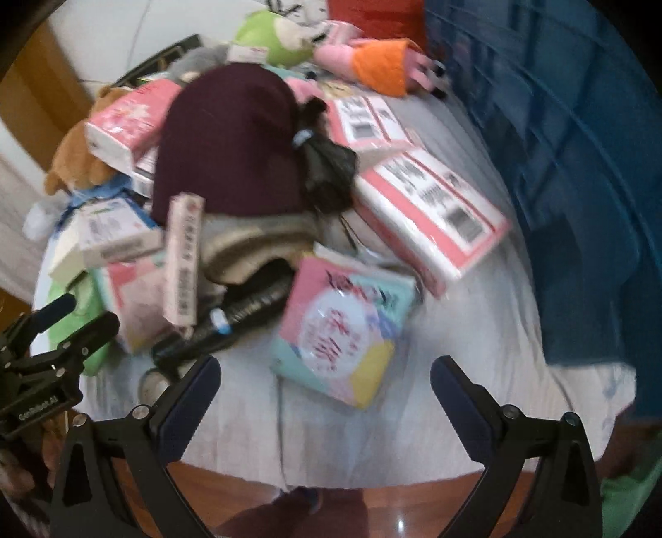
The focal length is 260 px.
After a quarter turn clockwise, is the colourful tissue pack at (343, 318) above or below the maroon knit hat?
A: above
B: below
B: below
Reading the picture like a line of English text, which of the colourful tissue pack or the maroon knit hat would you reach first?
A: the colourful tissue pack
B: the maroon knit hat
B: the maroon knit hat
